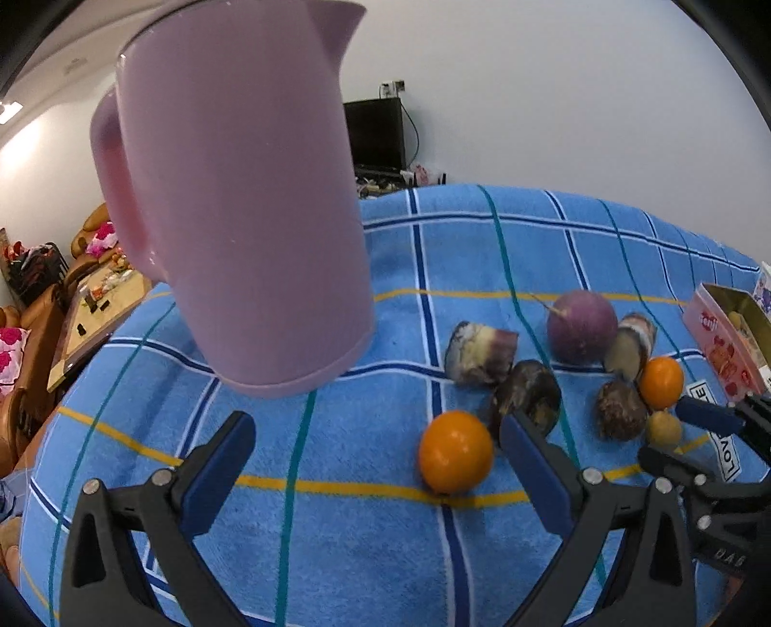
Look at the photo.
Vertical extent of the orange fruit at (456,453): 2.2 cm
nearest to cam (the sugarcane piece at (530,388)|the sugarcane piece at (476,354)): the sugarcane piece at (530,388)
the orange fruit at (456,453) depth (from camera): 11.4 cm
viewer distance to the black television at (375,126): 138.9 cm
